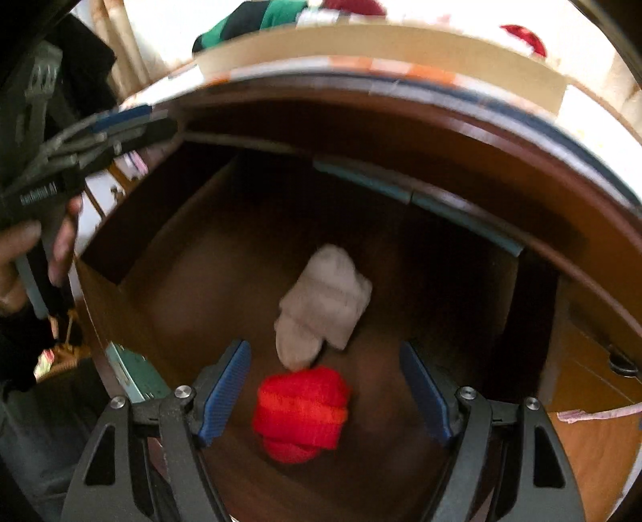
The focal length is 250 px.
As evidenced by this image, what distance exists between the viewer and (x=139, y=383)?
0.322 feet

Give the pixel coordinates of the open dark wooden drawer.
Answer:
[120, 305]

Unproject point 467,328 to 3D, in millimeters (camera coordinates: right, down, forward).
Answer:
(114, 40, 168)

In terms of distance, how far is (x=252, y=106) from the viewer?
0.356ft

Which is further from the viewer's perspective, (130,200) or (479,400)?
(130,200)

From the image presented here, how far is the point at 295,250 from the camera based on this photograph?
0.726ft

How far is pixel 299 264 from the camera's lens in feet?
0.699

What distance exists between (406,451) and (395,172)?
177mm

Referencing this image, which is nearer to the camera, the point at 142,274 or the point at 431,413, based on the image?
the point at 431,413

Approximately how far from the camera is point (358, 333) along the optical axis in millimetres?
180

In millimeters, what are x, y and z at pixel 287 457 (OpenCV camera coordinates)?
(-21, 111, 121)

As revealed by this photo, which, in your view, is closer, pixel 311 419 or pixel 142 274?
pixel 311 419

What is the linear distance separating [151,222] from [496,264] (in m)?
0.373

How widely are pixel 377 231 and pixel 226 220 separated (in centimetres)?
15.9

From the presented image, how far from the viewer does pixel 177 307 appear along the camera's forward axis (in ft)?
0.670

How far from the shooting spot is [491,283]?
0.595 ft

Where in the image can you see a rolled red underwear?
(303, 410)

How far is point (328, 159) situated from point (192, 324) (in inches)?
6.88

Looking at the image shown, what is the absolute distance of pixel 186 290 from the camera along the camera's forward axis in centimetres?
21.2
